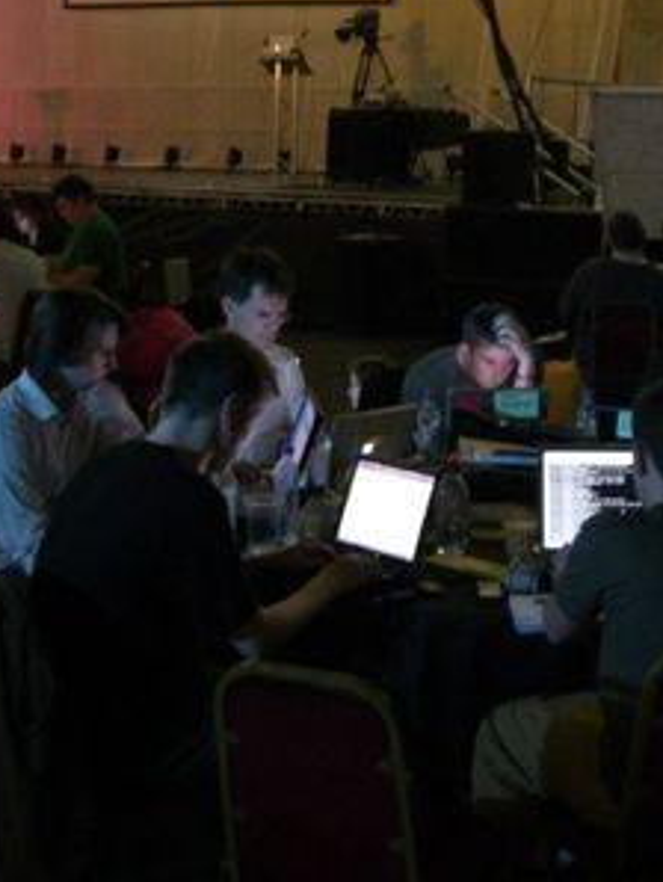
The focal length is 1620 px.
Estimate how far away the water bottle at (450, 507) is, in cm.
390.0
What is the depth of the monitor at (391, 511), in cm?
373.0
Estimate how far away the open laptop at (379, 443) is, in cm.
439.0
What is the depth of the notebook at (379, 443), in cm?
439.0
